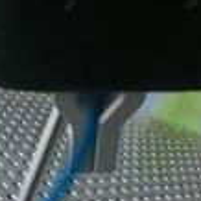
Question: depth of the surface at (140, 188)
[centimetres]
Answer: 48.1 cm.

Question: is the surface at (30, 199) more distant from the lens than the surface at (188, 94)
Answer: No.

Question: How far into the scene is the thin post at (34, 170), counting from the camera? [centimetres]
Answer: 29.3 cm.

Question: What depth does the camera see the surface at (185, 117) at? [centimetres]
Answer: 71.2 cm.

